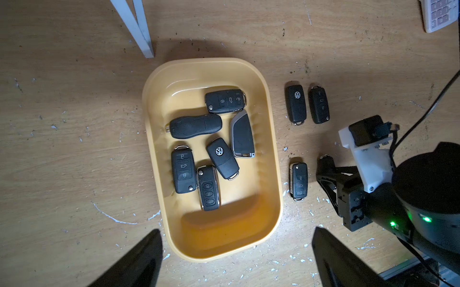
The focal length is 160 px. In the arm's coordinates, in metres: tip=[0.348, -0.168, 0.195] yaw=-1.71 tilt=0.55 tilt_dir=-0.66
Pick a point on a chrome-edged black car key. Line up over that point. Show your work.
Chrome-edged black car key: at (209, 196)
Going straight down, the gripper lands at: (205, 179)
Error right in the image ≈ 0.007 m
Error up in the image ≈ -0.026 m
Image right, in the arm's axes = (cos(yaw), sin(yaw)) = (cos(-1.71), sin(-1.71)) = (-0.139, -0.990)
Image up, in the arm's axes = (-sin(yaw), cos(yaw)) = (0.990, -0.139)
Move = error right × image right + error up × image up = 0.007 × (-0.139, -0.990) + (-0.026) × (0.990, -0.139) = (-0.027, -0.003) m
Goal = tip + move = (0.348, -0.168) + (-0.027, -0.003) = (0.321, -0.171) m
Length of the move = √((-0.027)² + (-0.003)²) = 0.027 m
Lined up to begin with (within 0.02 m)? 0.027 ≥ 0.02, so no
